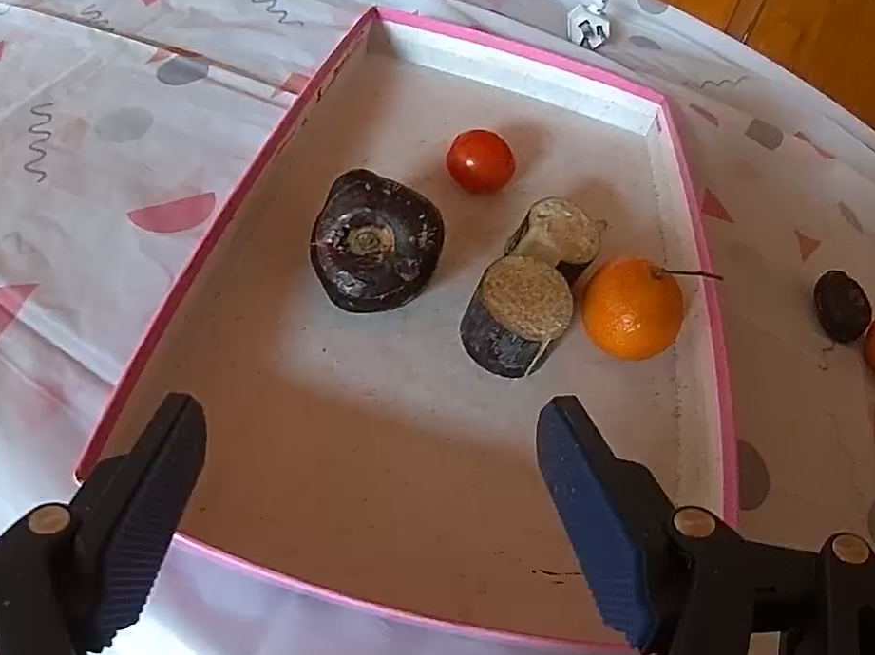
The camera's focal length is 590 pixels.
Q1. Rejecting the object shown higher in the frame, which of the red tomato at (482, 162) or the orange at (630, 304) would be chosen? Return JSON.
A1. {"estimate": "the orange"}

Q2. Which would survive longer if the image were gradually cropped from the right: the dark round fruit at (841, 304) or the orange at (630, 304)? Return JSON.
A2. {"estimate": "the orange"}

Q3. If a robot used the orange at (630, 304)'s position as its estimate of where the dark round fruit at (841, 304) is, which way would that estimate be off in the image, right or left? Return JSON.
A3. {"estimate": "left"}

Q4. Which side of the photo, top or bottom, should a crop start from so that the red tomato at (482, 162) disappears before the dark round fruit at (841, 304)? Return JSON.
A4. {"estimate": "top"}

